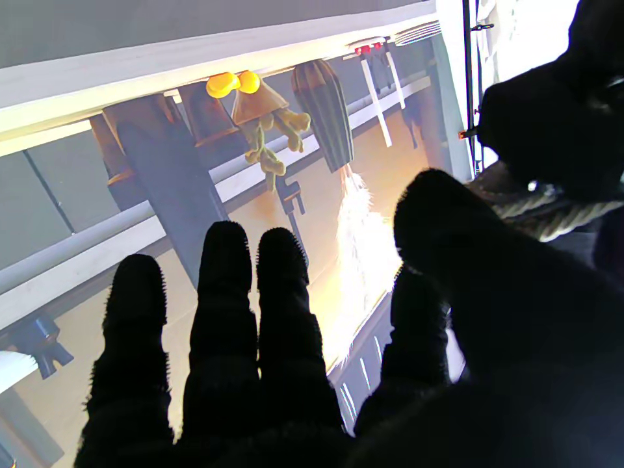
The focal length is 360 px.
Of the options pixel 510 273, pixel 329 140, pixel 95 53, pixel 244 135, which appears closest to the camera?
pixel 510 273

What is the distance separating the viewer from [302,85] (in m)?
0.59

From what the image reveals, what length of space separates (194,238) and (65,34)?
0.24 meters

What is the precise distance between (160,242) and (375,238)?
0.48 metres

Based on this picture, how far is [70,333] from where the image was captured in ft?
1.05

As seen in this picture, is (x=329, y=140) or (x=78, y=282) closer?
(x=78, y=282)

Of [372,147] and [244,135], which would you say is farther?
[372,147]

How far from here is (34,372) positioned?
298mm

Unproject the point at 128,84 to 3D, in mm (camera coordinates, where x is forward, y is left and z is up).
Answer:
(365, 198, 161)

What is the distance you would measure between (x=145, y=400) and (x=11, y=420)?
312 millimetres

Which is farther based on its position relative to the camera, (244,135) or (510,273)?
(244,135)

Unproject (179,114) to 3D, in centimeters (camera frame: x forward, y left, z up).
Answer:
(41.3, 16.0, 14.3)

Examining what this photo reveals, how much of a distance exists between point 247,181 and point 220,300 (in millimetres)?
402

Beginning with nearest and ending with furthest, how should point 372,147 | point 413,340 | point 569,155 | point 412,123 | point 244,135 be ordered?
1. point 569,155
2. point 413,340
3. point 244,135
4. point 372,147
5. point 412,123

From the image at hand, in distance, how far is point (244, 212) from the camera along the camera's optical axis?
0.49 meters

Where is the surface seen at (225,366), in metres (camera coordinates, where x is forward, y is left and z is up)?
(0.095, 0.024, -0.036)

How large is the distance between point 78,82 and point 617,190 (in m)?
0.41

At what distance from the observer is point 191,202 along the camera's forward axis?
0.42m

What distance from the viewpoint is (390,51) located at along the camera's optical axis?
0.82m

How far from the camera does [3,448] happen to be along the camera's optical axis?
28.0 cm

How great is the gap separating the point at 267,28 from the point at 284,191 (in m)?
0.24

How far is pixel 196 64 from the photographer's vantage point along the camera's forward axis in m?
0.43

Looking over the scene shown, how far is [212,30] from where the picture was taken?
44.9 centimetres
